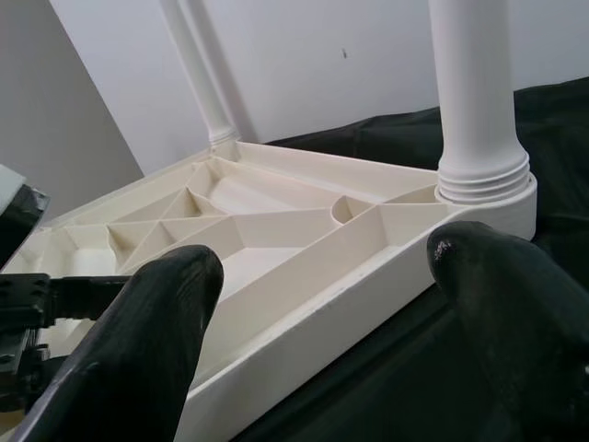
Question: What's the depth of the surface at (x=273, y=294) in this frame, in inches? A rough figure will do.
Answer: 9 in.

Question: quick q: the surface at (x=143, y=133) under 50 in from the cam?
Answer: Yes.

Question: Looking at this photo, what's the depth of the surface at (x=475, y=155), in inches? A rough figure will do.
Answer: 9 in.

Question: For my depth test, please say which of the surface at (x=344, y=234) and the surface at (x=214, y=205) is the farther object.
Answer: The surface at (x=214, y=205).

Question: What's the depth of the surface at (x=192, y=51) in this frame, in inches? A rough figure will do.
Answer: 23 in.

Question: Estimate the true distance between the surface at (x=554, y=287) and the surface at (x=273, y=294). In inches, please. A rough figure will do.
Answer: 7 in.

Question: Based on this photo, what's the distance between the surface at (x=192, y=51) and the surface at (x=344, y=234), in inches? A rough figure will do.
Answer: 19 in.

